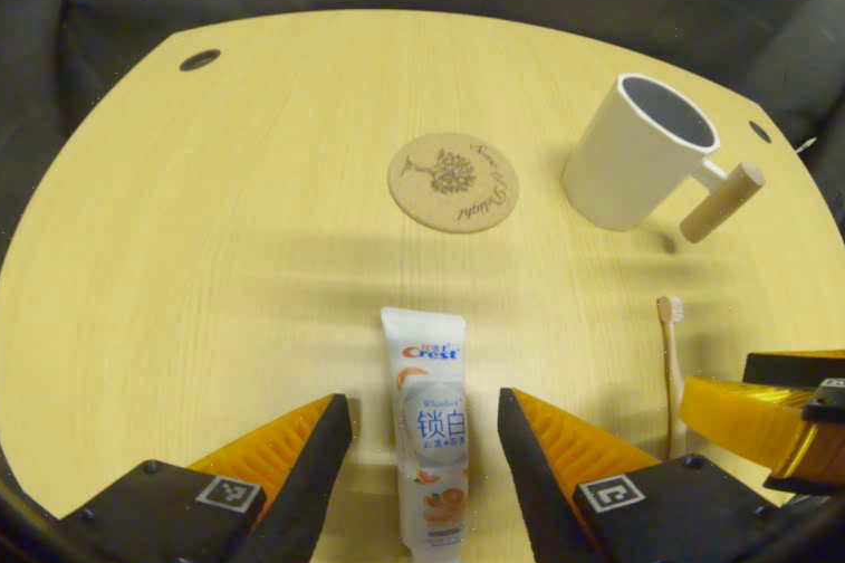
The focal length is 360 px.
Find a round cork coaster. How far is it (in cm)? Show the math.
Pixel: (453, 182)
Opposite edges: (389, 183), (517, 183)
Size in pixels = 517 - 389 = 128 px
Real size ~ 8.8 cm
Distance = focal length * real size / size in pixels = 360 * 8.8 / 128 = 24.8 cm
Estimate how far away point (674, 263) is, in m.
0.224
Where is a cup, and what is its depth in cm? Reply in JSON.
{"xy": [646, 145], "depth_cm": 16.2}
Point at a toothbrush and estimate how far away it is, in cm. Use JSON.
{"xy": [671, 307], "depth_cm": 19.5}
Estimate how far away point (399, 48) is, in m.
0.317
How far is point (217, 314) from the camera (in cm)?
18.2
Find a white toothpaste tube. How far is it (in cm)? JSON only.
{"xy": [409, 344], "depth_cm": 15.4}
